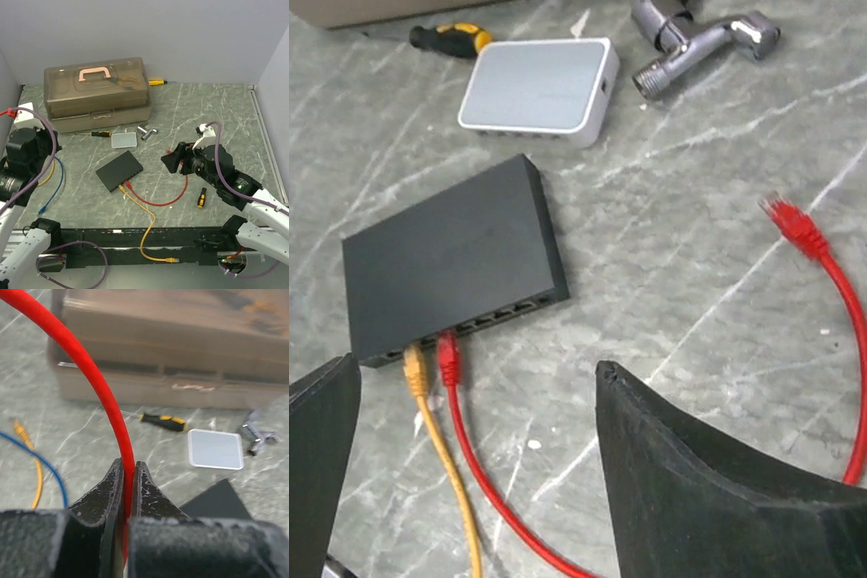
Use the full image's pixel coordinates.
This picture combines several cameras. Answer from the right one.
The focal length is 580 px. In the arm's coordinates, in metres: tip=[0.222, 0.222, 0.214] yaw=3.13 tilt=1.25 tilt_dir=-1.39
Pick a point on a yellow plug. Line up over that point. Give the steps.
Yellow plug: pixel (418, 369)
Where the gripper would land: (672, 438)
Gap right in the picture ≈ -0.160 m
Gap up in the picture ≈ 0.051 m
Picture right, in the arm's axes = (cos(yaw), sin(yaw)) = (cos(3.13), sin(3.13)) = (-1.000, 0.012)
Picture up, in the arm's axes = (-sin(yaw), cos(yaw)) = (-0.012, -1.000)
Move = gap right × picture right + gap up × picture up = -0.160 × (-1.000, 0.012) + 0.051 × (-0.012, -1.000) = (0.159, -0.053) m
Target = tip + move = (0.222, 0.222) + (0.159, -0.053) = (0.381, 0.169) m
Distance to move = √(0.159² + (-0.053)²) = 0.168 m
Lined up to begin with (within 0.02 m)? 0.168 ≥ 0.02, so no
